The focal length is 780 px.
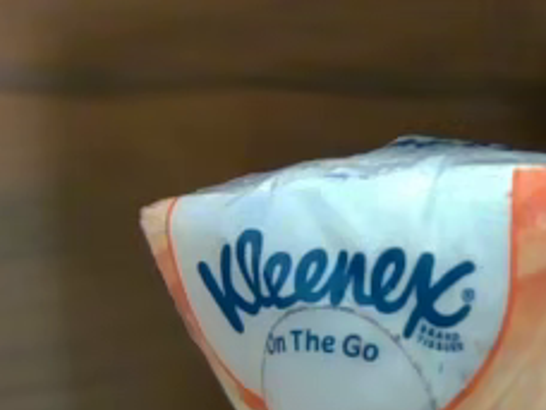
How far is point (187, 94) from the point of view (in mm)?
104

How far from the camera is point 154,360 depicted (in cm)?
10.8

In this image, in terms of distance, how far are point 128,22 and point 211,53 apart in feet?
0.04

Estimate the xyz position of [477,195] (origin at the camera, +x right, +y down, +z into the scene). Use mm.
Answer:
(17, -1, 61)

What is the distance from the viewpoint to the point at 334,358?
2.57 inches

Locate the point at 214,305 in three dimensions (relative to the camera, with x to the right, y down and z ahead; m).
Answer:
(-0.005, 0.009, 0.071)

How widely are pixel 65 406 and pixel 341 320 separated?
0.06 meters

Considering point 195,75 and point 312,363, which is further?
point 195,75

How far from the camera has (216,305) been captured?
0.07 meters

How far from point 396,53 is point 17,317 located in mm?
61

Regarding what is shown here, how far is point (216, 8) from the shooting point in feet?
0.34

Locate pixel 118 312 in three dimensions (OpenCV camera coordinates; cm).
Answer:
(-2.0, 1.4, 10.8)

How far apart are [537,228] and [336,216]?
1.7cm

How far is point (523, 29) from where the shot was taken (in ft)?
0.33

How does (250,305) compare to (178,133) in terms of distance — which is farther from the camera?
(178,133)

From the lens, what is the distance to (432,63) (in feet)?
0.33

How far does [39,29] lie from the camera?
105 millimetres

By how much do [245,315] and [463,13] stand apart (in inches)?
2.11

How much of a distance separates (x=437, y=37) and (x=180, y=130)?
3.5cm

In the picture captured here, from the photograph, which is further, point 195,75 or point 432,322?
point 195,75

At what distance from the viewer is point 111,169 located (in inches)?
4.18
